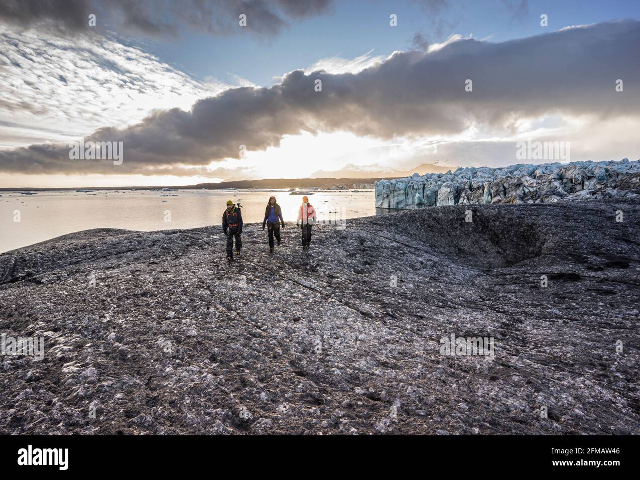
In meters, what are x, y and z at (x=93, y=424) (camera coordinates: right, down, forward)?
(-4.45, 3.62, 5.69)

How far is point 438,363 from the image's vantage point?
8.28 meters

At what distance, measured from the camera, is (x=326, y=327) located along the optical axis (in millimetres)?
10235

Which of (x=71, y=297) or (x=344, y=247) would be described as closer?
(x=71, y=297)

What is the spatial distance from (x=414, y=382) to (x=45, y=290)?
49.3 feet

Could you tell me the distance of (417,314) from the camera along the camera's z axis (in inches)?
464

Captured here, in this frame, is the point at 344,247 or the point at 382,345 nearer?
the point at 382,345

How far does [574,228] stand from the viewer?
828 inches

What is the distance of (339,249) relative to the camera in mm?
18380

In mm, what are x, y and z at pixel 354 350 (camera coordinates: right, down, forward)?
(1046, 3400, 8926)

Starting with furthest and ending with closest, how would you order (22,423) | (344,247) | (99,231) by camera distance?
1. (99,231)
2. (344,247)
3. (22,423)

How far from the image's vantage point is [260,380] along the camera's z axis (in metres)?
7.35

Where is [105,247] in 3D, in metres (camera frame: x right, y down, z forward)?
(-13.06, 0.45, 17.60)

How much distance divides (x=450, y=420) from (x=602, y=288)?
42.1 feet

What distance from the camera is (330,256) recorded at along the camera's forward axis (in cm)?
1721

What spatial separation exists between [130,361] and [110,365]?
0.43m

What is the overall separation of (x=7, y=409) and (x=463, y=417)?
955 centimetres

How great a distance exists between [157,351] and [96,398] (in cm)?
191

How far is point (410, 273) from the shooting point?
16.7m

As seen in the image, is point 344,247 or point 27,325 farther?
point 344,247

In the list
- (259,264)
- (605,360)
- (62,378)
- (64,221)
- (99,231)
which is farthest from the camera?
(64,221)

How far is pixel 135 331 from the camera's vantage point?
912cm

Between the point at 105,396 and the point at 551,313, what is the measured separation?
1515 cm
